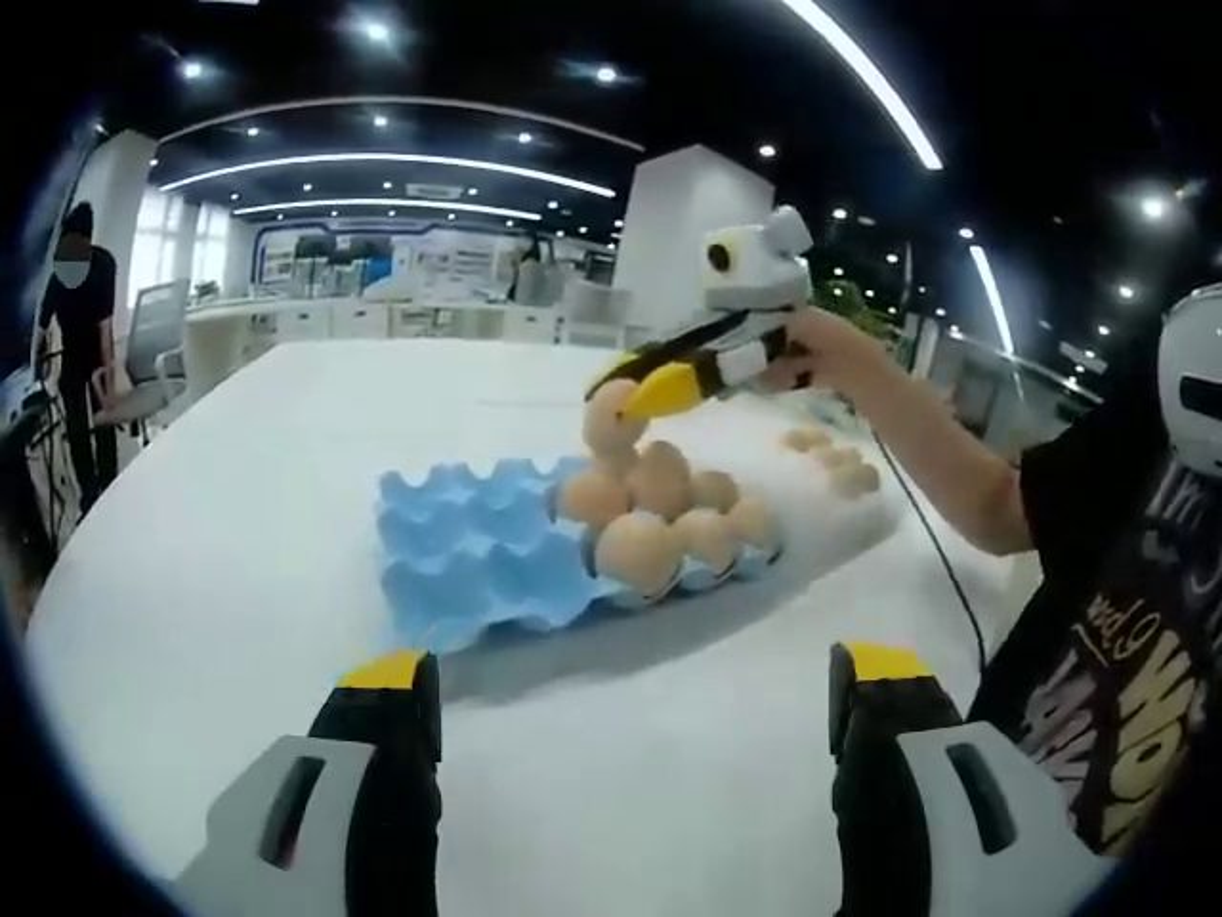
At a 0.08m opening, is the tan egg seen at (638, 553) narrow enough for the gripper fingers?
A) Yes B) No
A

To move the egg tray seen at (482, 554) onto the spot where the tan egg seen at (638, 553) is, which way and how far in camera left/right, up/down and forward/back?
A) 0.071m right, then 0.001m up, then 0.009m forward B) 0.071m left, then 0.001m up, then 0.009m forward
A

